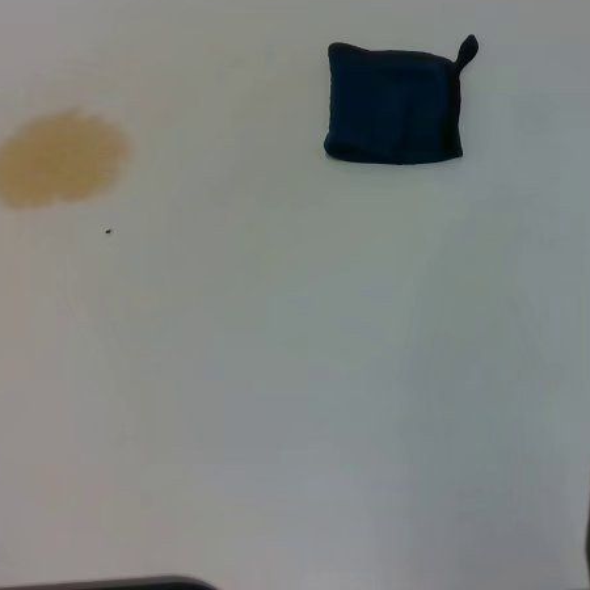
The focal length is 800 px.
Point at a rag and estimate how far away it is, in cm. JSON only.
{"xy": [393, 105], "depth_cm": 63.2}
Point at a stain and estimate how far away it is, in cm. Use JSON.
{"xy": [55, 159], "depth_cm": 61.3}
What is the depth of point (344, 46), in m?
0.665
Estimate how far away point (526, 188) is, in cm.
59.6
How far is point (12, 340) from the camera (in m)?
0.530
